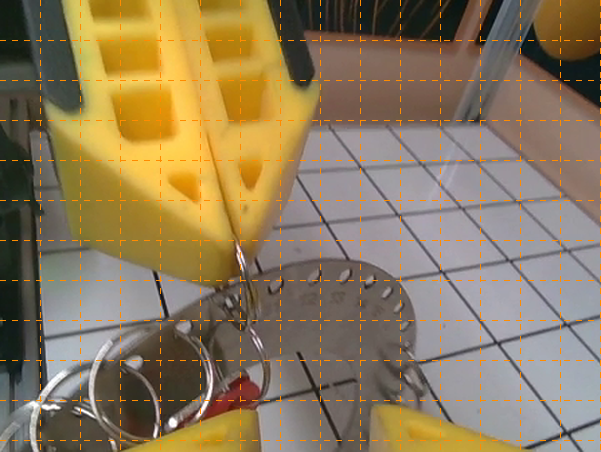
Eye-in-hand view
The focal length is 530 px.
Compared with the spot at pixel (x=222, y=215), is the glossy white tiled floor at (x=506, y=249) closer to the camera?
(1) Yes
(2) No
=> (2) No
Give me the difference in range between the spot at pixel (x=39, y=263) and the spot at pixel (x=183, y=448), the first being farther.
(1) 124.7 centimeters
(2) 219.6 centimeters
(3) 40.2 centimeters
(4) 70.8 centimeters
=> (3) 40.2 centimeters
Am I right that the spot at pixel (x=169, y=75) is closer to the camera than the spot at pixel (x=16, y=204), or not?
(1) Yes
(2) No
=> (1) Yes
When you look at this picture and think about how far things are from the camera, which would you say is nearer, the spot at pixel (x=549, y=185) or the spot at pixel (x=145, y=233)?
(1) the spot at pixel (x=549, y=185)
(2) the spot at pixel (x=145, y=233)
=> (2) the spot at pixel (x=145, y=233)
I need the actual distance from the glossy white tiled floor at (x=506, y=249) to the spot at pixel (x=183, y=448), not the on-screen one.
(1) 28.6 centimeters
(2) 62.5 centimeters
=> (2) 62.5 centimeters
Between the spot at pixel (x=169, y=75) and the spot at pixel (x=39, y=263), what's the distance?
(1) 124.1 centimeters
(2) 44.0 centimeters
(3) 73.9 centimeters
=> (2) 44.0 centimeters
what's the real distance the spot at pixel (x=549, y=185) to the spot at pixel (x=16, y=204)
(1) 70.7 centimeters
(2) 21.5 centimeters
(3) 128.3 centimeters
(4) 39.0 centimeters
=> (1) 70.7 centimeters
